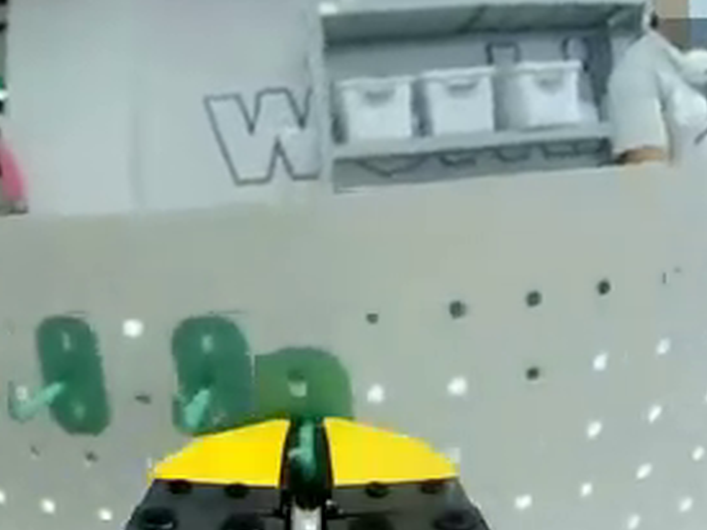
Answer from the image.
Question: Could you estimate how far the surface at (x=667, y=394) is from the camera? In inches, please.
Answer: approx. 7.0 in

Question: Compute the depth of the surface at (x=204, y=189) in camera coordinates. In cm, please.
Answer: approx. 269.4 cm

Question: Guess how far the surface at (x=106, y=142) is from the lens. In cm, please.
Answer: approx. 246.5 cm

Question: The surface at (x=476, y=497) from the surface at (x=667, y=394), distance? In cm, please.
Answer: approx. 8.0 cm

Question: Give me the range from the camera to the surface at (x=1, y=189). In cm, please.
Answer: approx. 231.4 cm

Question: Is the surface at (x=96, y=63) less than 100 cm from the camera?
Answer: no

